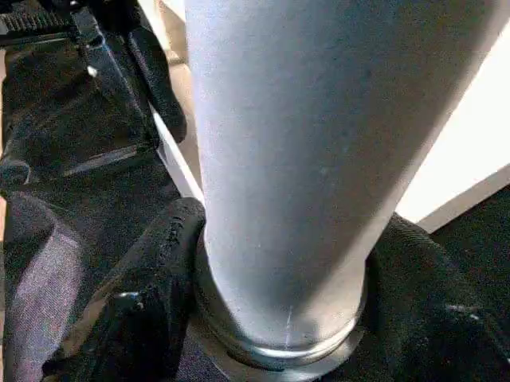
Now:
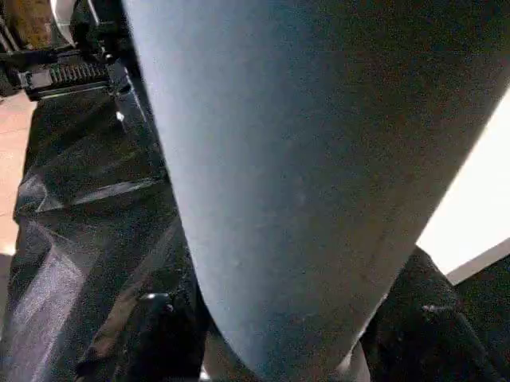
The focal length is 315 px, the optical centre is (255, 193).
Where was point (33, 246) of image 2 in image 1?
[28, 220]
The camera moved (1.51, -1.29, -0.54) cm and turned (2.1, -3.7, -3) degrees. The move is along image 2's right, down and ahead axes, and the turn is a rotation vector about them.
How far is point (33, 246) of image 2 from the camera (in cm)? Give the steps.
In image 1: (28, 220)
Lens distortion: small
Without the rotation = (28, 220) rotated by (-2.1, 3.7, 3) degrees = (56, 219)
Parallax in y = 219 - 246 = -27 px
Pixels from centre = 219 - 193 = 26 px
Depth = (focal length * move down - pixels from centre * move ahead) / parallax = (315 * (-1.29) - 26 * (-0.54)) / (-27) = (-406.35 - (-14.04)) / (-27) = -392.31 / (-27) = 14.5 cm
